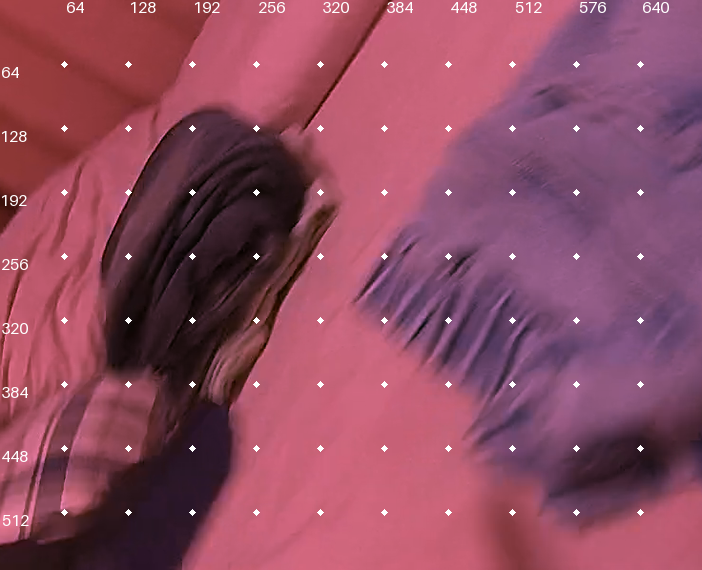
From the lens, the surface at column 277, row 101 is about 57 centimetres away.
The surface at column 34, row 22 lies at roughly 113 centimetres from the camera.
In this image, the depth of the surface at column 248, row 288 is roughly 43 centimetres.
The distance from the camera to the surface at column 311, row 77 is 56 centimetres.
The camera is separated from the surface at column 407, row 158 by 36 centimetres.
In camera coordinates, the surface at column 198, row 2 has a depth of 120 centimetres.
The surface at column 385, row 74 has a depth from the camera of 46 centimetres.
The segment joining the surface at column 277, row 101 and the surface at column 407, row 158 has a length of 26 centimetres.
